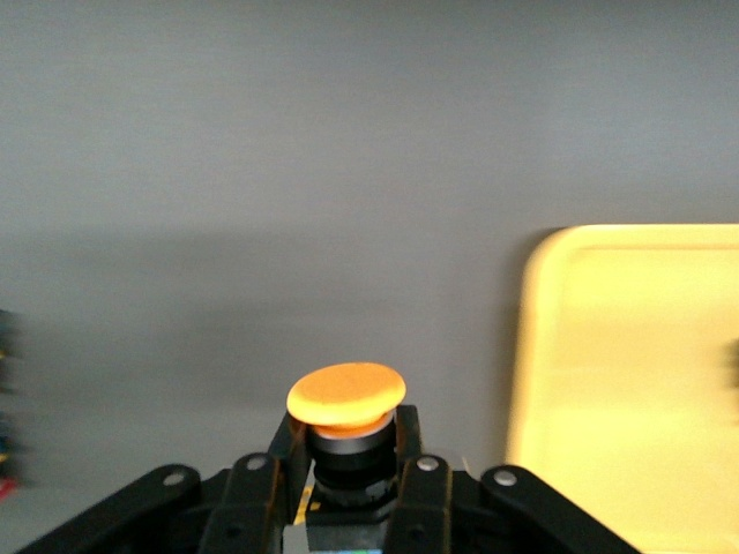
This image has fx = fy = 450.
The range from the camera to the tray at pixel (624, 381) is 356 mm.
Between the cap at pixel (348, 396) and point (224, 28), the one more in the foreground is the cap at pixel (348, 396).
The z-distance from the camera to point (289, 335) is 359 mm.
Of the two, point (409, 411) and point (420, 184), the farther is point (420, 184).
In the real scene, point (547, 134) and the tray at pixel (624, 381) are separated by 205 mm, point to point.
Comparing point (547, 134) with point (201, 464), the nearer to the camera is point (547, 134).
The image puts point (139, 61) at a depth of 303 mm.
